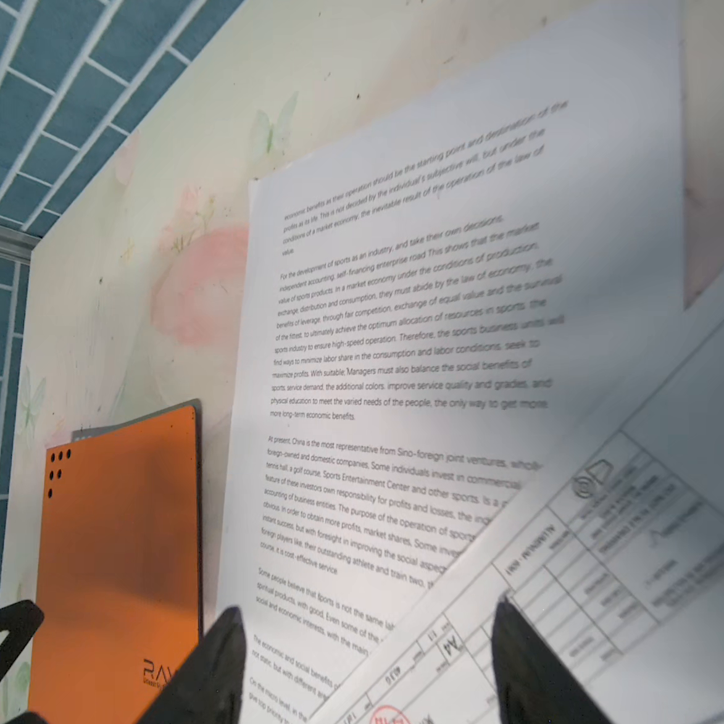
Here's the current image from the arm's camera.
**Compute the distance along the gripper's forward axis from the finger tips to the files located at (399, 358).**
9.9 cm

**What left/right and up/down correction puts the files located at (399, 358) dead ahead of the jaws?**
Right by 1.9 cm / up by 1.8 cm

